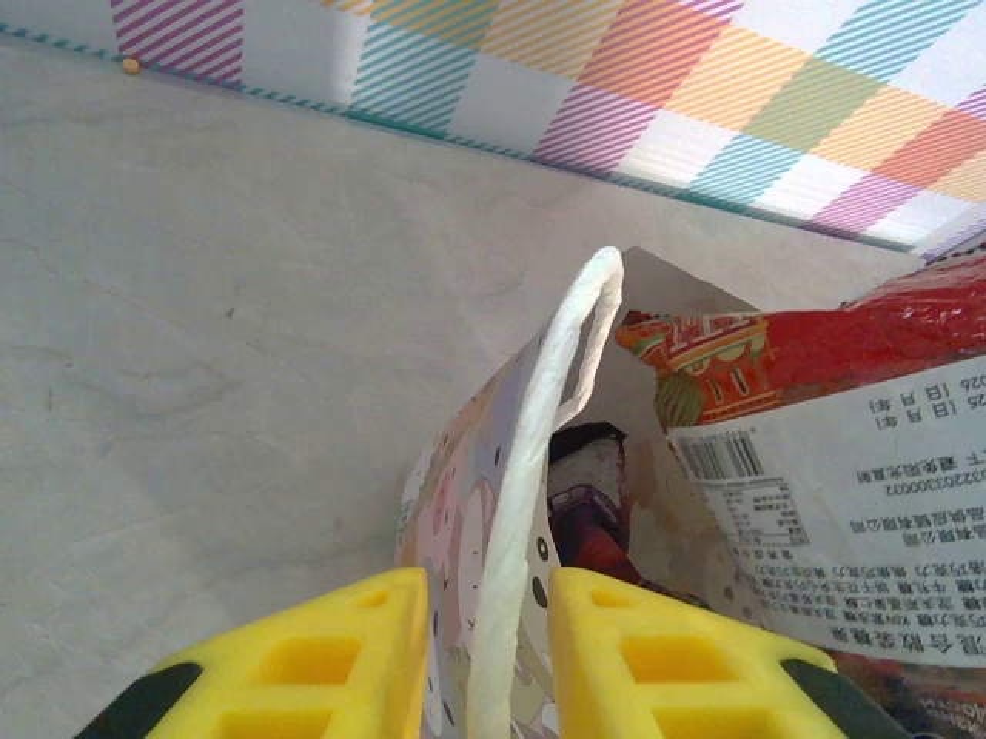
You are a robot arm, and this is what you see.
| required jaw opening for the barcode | 11 mm |
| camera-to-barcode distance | 162 mm |
